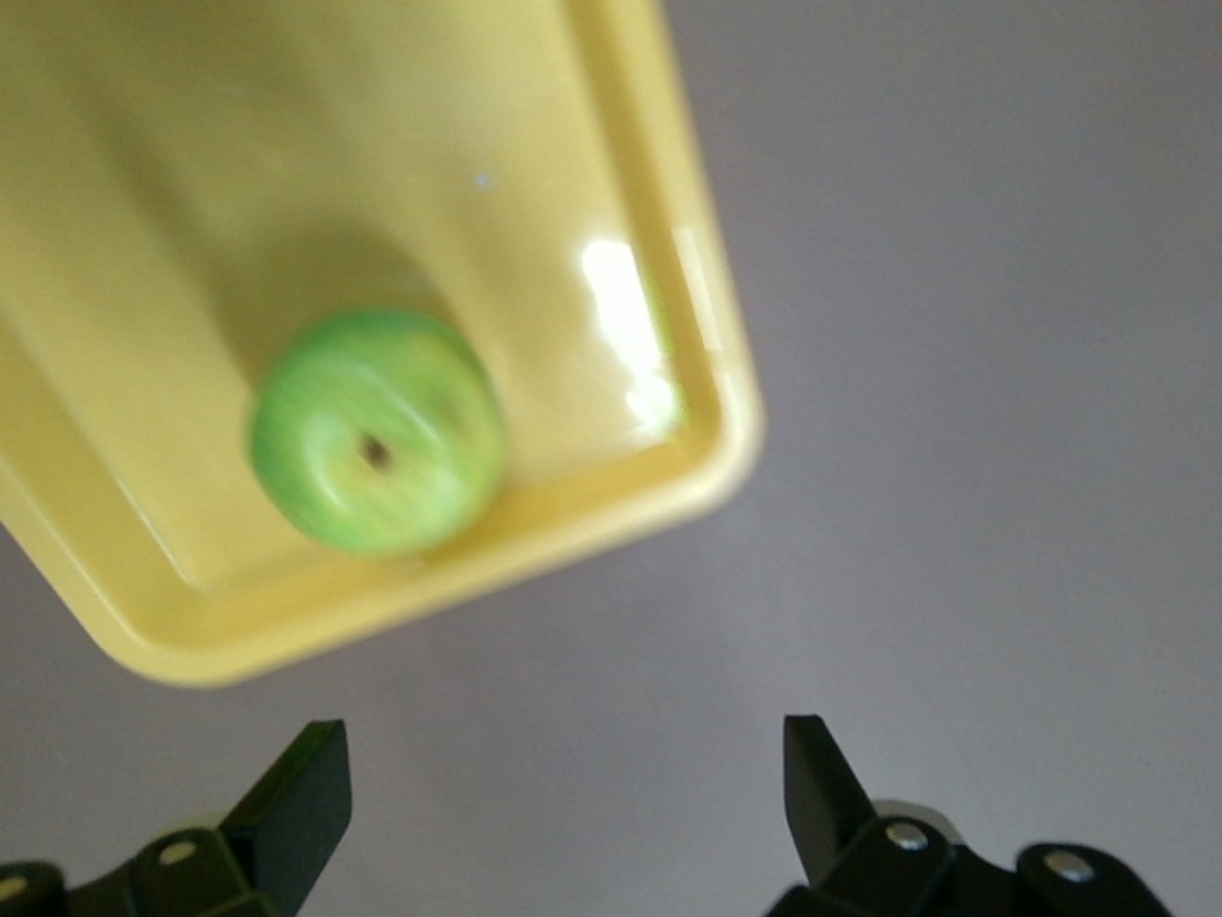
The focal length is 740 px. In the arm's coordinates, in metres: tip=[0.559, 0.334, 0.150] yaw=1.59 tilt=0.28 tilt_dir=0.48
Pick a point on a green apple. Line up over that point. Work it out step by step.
Green apple: pixel (379, 434)
Where the gripper would land: (537, 482)
Error right in the picture ≈ -0.047 m
Error up in the picture ≈ 0.045 m
Picture right, in the arm's axes = (cos(yaw), sin(yaw)) = (cos(1.59), sin(1.59)) = (-0.019, 1.000)
Picture up, in the arm's axes = (-sin(yaw), cos(yaw)) = (-1.000, -0.019)
Move = error right × picture right + error up × picture up = -0.047 × (-0.019, 1.000) + 0.045 × (-1.000, -0.019) = (-0.044, -0.048) m
New position = tip + move = (0.559, 0.334) + (-0.044, -0.048) = (0.515, 0.286) m
Length of the move = √((-0.044)² + (-0.048)²) = 0.065 m
Lined up before the move (within 0.02 m)? 0.065 ≥ 0.02, so no
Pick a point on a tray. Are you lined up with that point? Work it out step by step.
Tray: pixel (673, 289)
Where the gripper would land: (537, 482)
Error right in the picture ≈ 0.051 m
Error up in the picture ≈ 0.076 m
Picture right, in the arm's axes = (cos(yaw), sin(yaw)) = (cos(1.59), sin(1.59)) = (-0.019, 1.000)
Picture up, in the arm's axes = (-sin(yaw), cos(yaw)) = (-1.000, -0.019)
Move = error right × picture right + error up × picture up = 0.051 × (-0.019, 1.000) + 0.076 × (-1.000, -0.019) = (-0.077, 0.050) m
New position = tip + move = (0.559, 0.334) + (-0.077, 0.050) = (0.482, 0.384) m
Length of the move = √((-0.077)² + 0.050²) = 0.092 m
Lined up (within 0.02 m)? 0.092 ≥ 0.02, so no
